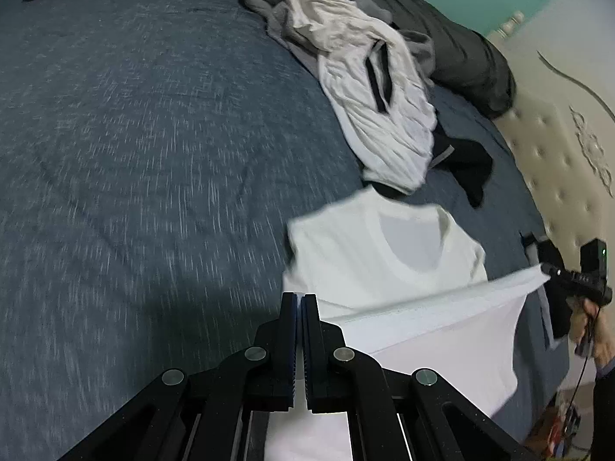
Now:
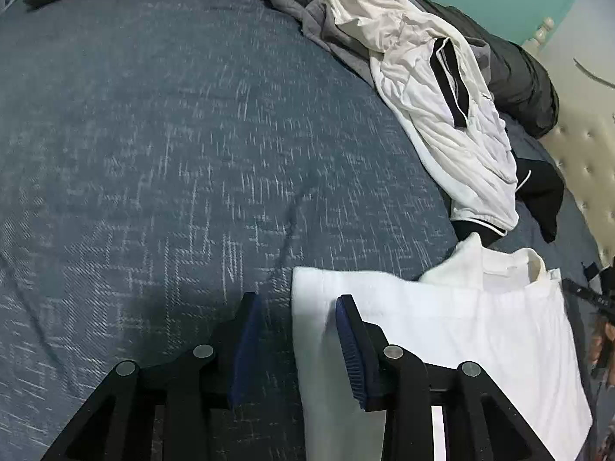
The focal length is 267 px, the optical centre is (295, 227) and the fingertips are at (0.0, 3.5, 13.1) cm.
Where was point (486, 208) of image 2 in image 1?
[389, 172]
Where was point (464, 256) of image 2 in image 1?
[359, 200]
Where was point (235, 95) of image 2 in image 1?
[213, 96]
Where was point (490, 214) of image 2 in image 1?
[391, 176]
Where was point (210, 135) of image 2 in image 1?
[199, 125]
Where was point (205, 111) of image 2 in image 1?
[195, 108]
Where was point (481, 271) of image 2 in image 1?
[377, 213]
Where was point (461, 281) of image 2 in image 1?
[357, 217]
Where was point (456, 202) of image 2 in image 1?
[366, 167]
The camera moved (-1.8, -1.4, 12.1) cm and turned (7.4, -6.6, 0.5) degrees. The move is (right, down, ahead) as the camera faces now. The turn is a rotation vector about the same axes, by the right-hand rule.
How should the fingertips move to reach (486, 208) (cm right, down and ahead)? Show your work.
Match in image 1: (389, 172)
Lens distortion: too large to triangulate
Estimated depth ~ 20.6 cm
Right of the camera ~ 18.1 cm
Down from the camera ~ -1.8 cm
Offset = (right, down, depth) - fingertips = (18.1, -1.8, 20.6) - (0.0, 3.5, 13.1) = (18.1, -5.3, 7.5) cm
Would the fingertips close on that exact spot? no
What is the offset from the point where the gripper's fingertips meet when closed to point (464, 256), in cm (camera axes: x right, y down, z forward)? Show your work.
Match in image 1: (359, 200)
Lens distortion: too large to triangulate
Estimated depth ~ 16.8 cm
Right of the camera ~ 12.4 cm
Down from the camera ~ 2.1 cm
Offset = (right, down, depth) - fingertips = (12.4, 2.1, 16.8) - (0.0, 3.5, 13.1) = (12.4, -1.4, 3.7) cm
Would the fingertips close on that exact spot? no
